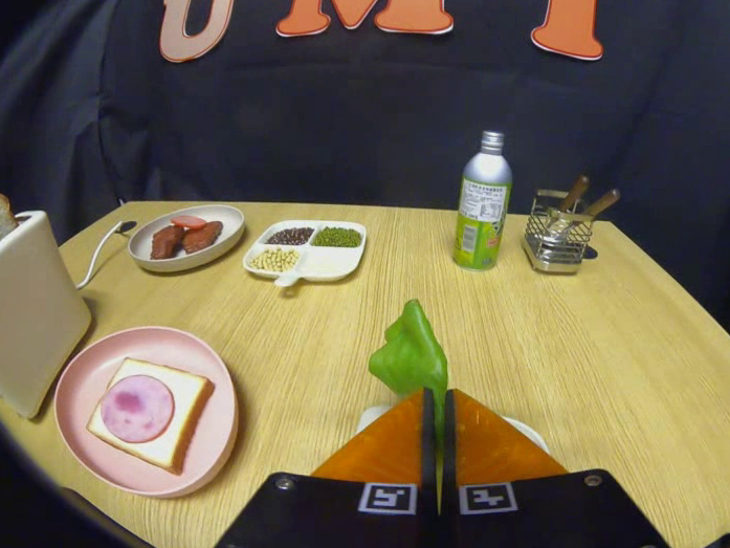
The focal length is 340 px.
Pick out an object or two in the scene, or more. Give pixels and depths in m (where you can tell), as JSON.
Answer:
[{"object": "silver-and-green drink bottle", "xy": [483, 213], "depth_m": 0.402}, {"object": "evenly bright pale wooden tabletop", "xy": [599, 354], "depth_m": 0.286}, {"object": "white toaster", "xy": [18, 312]}, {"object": "pink round plate", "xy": [81, 386]}, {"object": "white tray", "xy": [534, 433]}, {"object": "green plastic leaf", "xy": [411, 354]}]

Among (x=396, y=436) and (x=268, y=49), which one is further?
(x=268, y=49)

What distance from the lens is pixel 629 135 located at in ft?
1.686

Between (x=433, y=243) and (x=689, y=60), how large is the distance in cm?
76.5

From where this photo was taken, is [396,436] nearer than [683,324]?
Yes

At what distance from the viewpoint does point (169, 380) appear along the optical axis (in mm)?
261

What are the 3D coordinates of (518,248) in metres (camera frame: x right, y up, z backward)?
(0.247, 0.045, -0.514)

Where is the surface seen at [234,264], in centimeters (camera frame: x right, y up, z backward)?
(-19.8, 1.3, -49.0)

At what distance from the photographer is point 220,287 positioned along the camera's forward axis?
436mm

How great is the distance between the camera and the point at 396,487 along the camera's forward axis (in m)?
0.070

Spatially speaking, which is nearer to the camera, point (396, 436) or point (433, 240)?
point (396, 436)

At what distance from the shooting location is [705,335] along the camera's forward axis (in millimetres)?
266

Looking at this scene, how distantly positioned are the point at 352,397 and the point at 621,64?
2.667 ft

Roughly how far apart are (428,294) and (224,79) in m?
0.745

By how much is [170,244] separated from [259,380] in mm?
324

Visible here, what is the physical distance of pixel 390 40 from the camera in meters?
0.528

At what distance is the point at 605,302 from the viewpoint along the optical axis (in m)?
0.364

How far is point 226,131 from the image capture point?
738 mm
